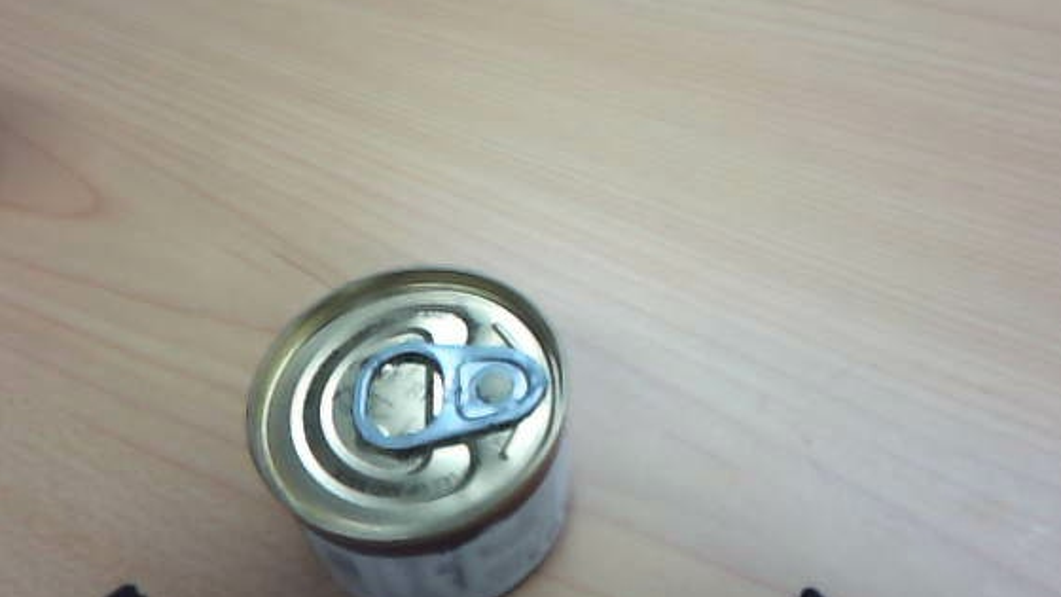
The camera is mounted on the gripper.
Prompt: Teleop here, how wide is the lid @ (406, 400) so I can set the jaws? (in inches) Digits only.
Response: 2.1

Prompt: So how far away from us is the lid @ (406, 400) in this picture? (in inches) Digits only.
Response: 5.7

